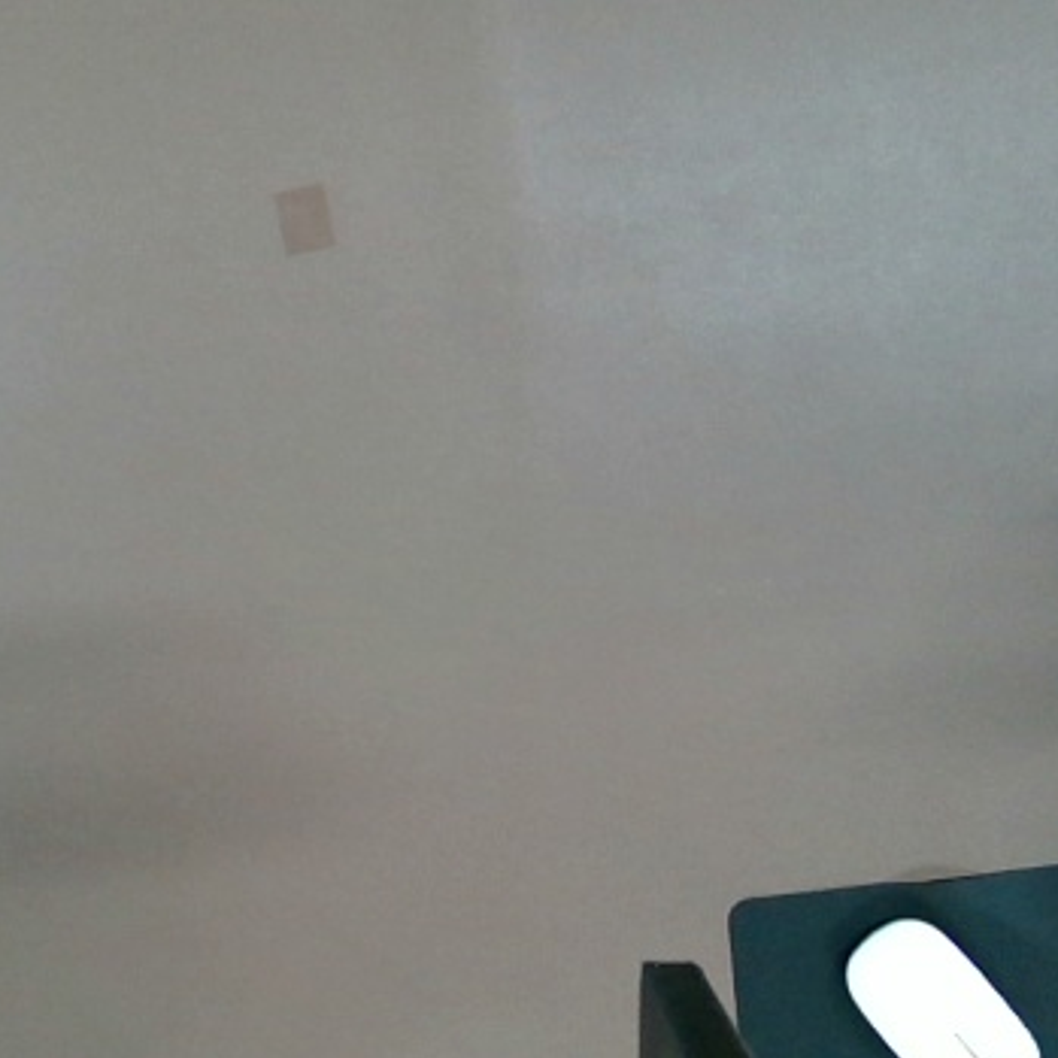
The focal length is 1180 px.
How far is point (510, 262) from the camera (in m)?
0.55
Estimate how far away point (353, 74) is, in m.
0.54
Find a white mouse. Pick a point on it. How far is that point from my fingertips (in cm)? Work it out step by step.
Where the fingertips would meet: at (299, 988), depth ~ 16.4 cm
White mouse: at (932, 1007), depth ~ 57.4 cm
Ahead = object depth - fingertip depth = 57.4 - 16.4 = 41.0 cm
Right of the fingertips ~ 28.6 cm
Down from the fingertips ~ 16.6 cm
Straight-line distance = sqrt(ahead**2 + right**2 + down**2) = sqrt(41.0**2 + 28.6**2 + 16.6**2) = 52.7 cm
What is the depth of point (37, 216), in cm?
54.8
